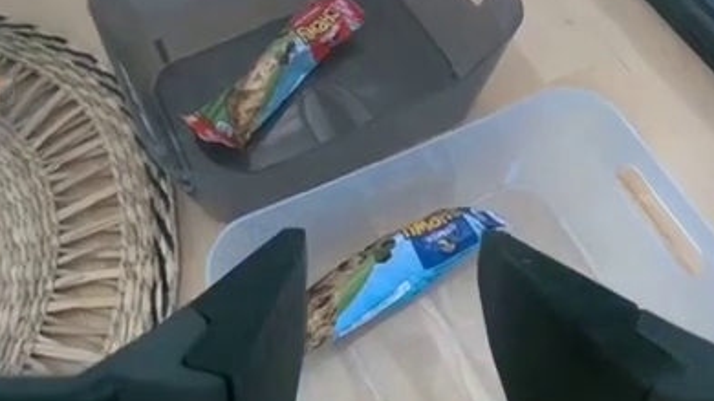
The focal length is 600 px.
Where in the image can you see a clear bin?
(665, 301)

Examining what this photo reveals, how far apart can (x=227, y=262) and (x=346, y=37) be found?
184 millimetres

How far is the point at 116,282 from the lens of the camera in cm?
31.0

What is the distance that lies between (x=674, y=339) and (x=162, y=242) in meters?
0.289

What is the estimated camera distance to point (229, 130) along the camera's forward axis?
335mm

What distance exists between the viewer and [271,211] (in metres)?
0.257

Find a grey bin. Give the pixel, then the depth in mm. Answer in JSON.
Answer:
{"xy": [482, 8], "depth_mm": 330}

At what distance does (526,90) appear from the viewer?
14.70 inches

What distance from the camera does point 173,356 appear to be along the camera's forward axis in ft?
0.209

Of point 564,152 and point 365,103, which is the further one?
point 365,103

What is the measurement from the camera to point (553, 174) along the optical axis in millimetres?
337

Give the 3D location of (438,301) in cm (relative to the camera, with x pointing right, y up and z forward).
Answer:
(4.2, -5.2, 31.5)

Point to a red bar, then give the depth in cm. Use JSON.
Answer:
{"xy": [282, 66], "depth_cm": 35.0}

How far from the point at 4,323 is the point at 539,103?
291mm

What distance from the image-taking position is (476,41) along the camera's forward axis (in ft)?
1.133

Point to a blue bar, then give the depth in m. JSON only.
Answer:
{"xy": [400, 260], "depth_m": 0.298}

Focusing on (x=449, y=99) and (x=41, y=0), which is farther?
(x=41, y=0)

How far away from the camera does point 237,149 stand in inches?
13.63

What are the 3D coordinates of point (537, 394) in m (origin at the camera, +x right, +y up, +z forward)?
(0.025, -0.027, 0.084)

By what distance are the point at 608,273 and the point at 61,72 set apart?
1.126ft
